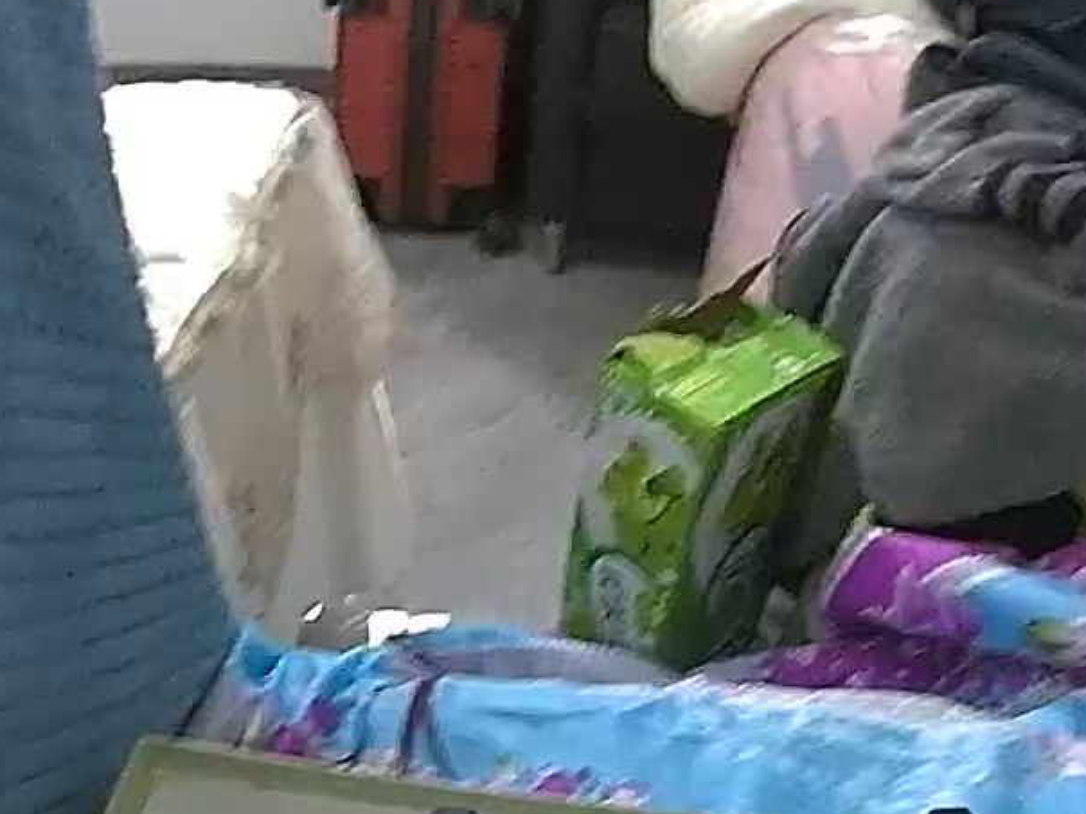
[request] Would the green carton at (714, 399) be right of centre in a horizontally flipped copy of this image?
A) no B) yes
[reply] A
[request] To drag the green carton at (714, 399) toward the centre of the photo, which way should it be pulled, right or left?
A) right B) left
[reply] B
